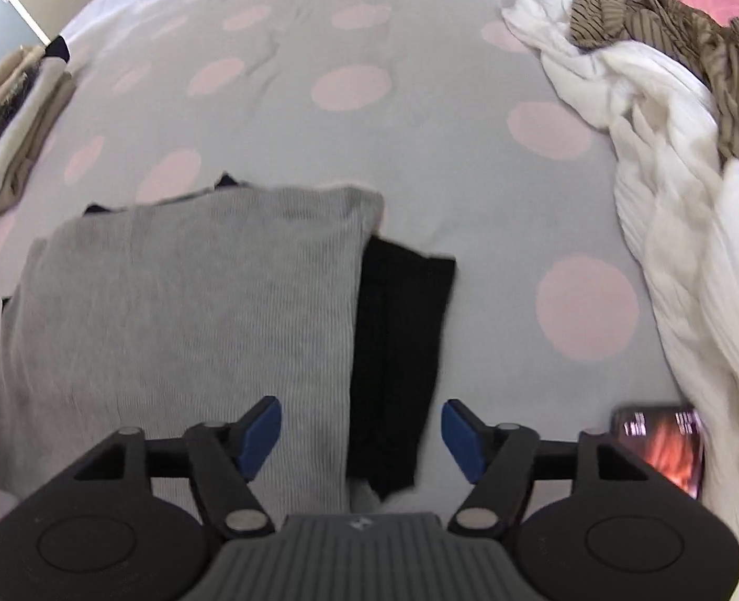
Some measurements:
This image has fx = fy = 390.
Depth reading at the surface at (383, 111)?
0.306 meters from the camera.
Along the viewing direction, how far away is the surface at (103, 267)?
The surface at (103, 267) sits about 0.288 meters away.
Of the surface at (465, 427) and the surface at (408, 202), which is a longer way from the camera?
The more distant is the surface at (408, 202).
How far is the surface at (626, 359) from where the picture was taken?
The camera is 0.205 meters from the surface at (626, 359).
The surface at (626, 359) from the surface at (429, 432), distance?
I get 0.132 meters.
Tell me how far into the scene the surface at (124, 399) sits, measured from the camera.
It's roughly 0.241 meters from the lens.
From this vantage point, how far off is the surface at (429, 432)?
Close to 0.212 meters.
